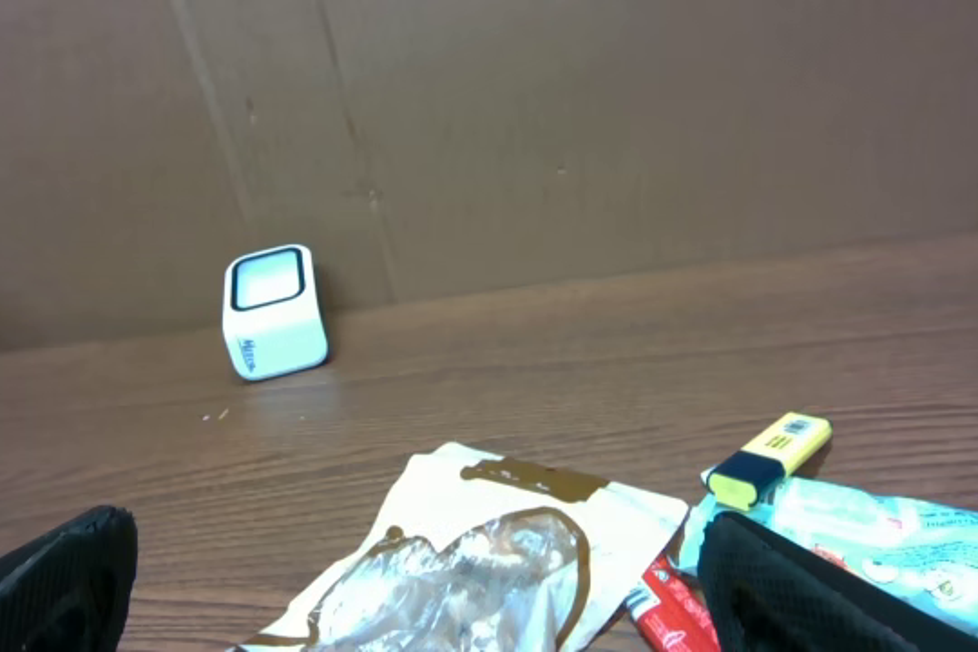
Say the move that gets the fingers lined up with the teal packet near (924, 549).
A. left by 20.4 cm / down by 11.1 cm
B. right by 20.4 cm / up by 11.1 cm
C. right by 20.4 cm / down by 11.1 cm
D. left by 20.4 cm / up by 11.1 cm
C. right by 20.4 cm / down by 11.1 cm
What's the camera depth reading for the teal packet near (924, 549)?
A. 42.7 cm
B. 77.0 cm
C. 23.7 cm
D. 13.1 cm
C. 23.7 cm
